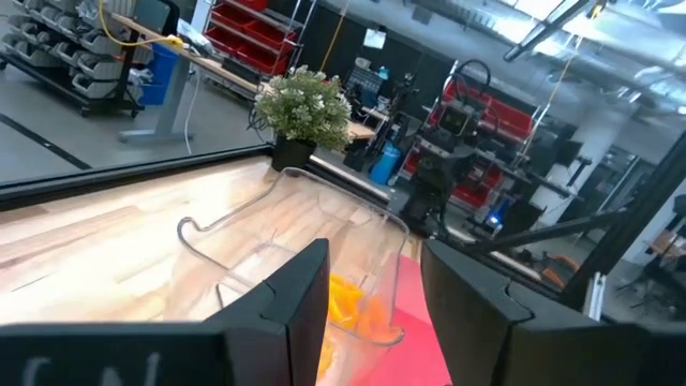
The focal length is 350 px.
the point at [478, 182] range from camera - 0.58 m.
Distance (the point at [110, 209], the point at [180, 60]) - 2.55 m.
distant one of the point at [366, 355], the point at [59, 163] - The point at [59, 163].
